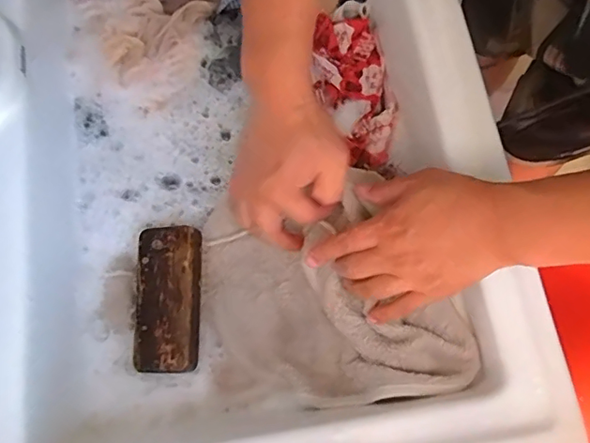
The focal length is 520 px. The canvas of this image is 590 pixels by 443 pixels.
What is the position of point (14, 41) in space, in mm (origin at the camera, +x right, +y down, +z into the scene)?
(-263, -168, 494)

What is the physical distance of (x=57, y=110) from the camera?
57.8 centimetres

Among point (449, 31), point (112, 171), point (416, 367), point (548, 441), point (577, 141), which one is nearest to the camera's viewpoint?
point (548, 441)

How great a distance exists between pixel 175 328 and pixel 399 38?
15.36 inches

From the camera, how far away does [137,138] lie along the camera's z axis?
0.58 meters

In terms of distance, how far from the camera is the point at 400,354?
454 millimetres

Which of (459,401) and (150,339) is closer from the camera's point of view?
(459,401)

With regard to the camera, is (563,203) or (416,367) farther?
(416,367)

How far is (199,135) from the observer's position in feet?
1.89

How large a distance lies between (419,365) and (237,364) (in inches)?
6.76

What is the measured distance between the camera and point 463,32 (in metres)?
0.49

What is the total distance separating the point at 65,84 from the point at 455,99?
419 millimetres

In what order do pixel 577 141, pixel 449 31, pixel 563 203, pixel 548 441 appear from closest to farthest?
pixel 563 203 → pixel 548 441 → pixel 449 31 → pixel 577 141

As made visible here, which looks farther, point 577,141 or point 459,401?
point 577,141

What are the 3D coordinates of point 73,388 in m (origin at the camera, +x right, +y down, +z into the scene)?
(-0.207, 0.156, 0.492)

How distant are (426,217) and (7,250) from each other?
362 millimetres

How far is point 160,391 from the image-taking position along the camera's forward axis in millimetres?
492

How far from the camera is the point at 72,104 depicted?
23.19 inches

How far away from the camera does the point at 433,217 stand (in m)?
0.39

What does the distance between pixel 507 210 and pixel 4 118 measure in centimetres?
43.7

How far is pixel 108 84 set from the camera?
1.929ft

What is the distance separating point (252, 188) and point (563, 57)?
0.39m

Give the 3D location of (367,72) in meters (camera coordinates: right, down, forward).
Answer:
(0.080, -0.164, 0.578)
